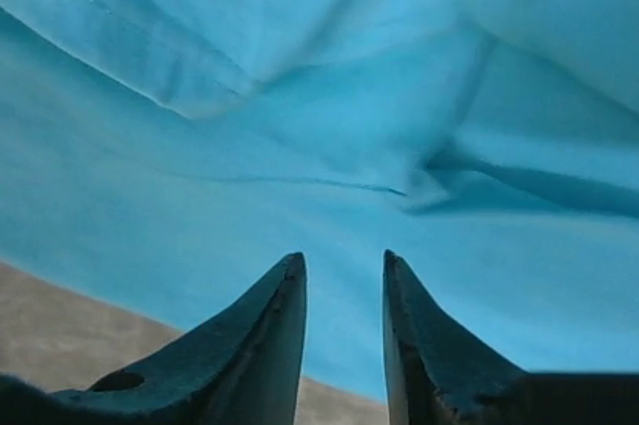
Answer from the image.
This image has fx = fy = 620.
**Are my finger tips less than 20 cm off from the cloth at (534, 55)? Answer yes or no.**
yes

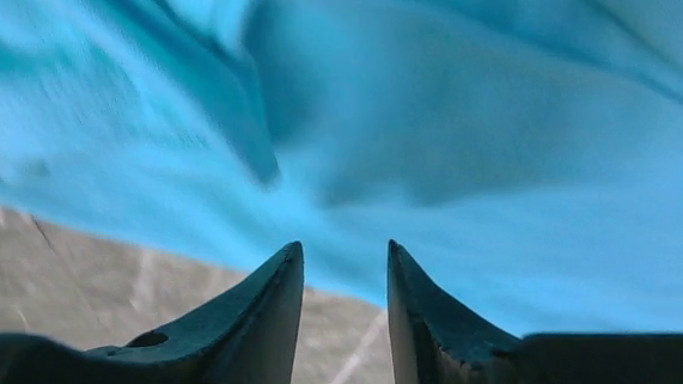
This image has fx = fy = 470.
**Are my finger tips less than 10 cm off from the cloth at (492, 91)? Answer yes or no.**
yes

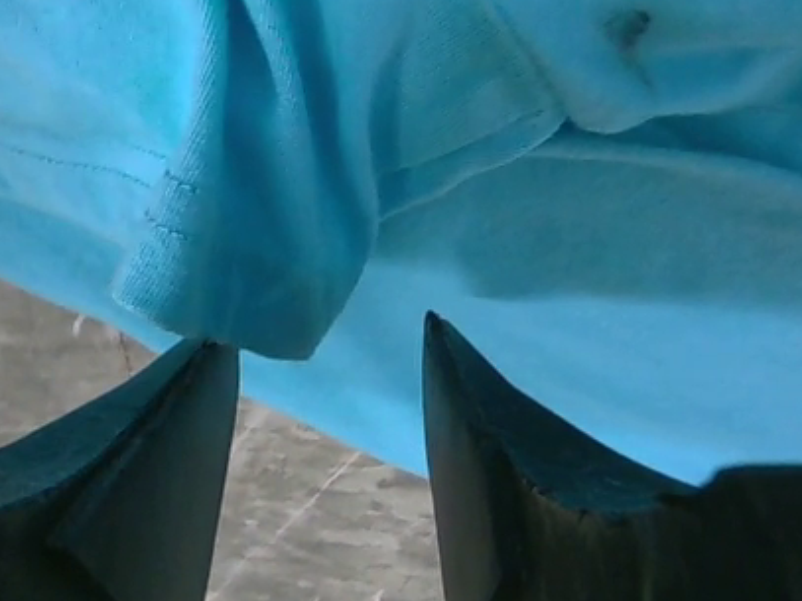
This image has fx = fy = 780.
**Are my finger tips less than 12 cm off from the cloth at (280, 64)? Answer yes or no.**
yes

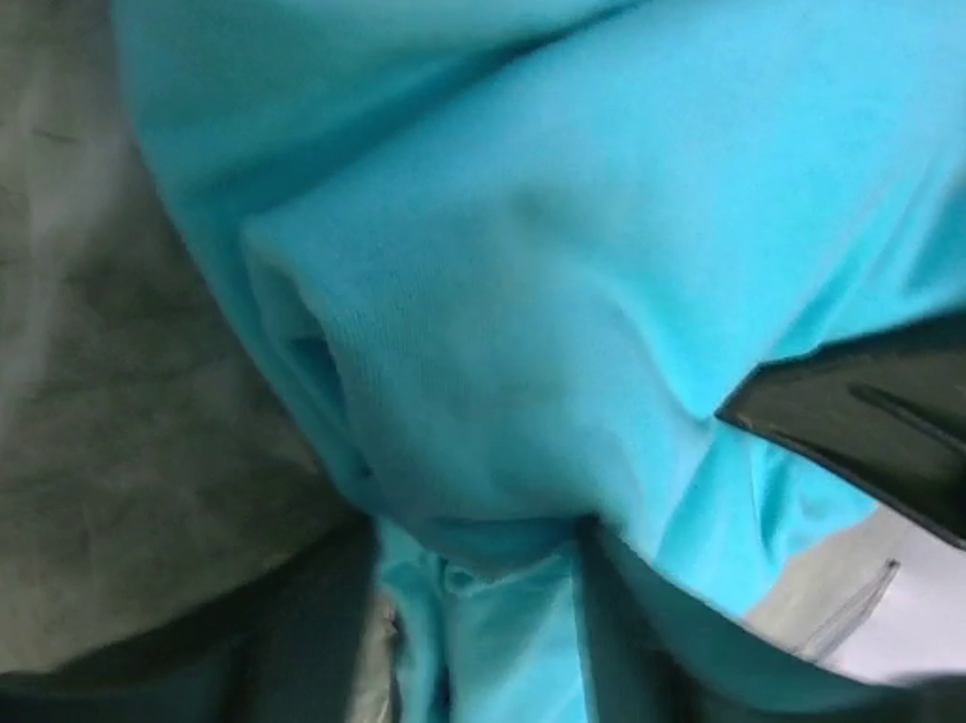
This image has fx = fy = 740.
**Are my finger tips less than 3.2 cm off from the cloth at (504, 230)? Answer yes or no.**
no

